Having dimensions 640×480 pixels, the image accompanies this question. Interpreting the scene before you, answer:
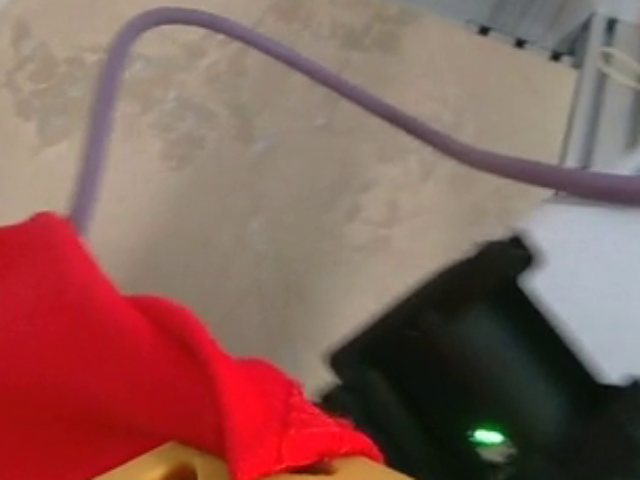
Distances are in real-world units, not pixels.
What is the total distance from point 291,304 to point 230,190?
86 mm

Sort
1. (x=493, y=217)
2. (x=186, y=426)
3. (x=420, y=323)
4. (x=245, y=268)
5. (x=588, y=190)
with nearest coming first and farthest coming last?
1. (x=186, y=426)
2. (x=588, y=190)
3. (x=420, y=323)
4. (x=245, y=268)
5. (x=493, y=217)

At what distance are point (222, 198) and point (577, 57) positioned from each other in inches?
12.55

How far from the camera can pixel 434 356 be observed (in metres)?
0.24

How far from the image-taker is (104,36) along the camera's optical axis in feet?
1.86

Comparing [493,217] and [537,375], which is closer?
[537,375]

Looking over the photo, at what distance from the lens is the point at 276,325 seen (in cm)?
48.4

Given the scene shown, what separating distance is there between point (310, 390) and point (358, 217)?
0.394 feet

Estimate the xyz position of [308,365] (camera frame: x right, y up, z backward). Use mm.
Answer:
(-7, -70, -476)

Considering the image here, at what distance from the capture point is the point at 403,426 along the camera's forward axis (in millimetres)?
254

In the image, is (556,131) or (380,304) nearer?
(380,304)

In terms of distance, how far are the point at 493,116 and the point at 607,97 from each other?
9.6 centimetres

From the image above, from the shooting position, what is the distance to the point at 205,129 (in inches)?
21.41

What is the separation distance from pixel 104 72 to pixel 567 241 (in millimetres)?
397

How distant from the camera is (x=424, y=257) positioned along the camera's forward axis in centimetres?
52.7

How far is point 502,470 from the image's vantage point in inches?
9.33

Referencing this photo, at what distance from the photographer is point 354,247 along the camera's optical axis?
521 millimetres

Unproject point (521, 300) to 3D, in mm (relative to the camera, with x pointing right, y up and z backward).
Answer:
(54, -16, -233)

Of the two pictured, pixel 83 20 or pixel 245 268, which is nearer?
pixel 245 268

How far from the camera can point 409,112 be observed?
0.58 meters

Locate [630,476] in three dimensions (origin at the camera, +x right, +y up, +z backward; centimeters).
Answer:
(7.7, -5.9, -22.0)

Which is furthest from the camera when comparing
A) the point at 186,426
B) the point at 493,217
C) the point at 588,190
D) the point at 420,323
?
the point at 493,217

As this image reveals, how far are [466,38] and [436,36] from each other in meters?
0.02
